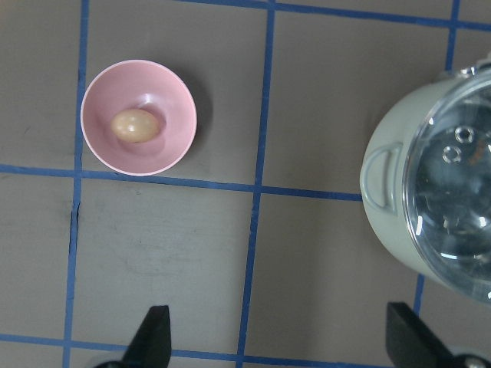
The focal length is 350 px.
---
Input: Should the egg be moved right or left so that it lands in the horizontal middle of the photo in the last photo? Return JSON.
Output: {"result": "right"}
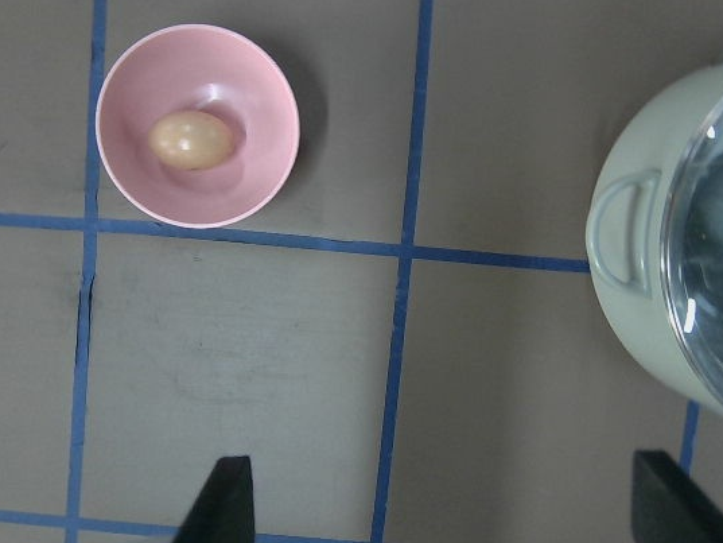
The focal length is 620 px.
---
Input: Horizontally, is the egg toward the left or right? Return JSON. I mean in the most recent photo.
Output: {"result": "left"}
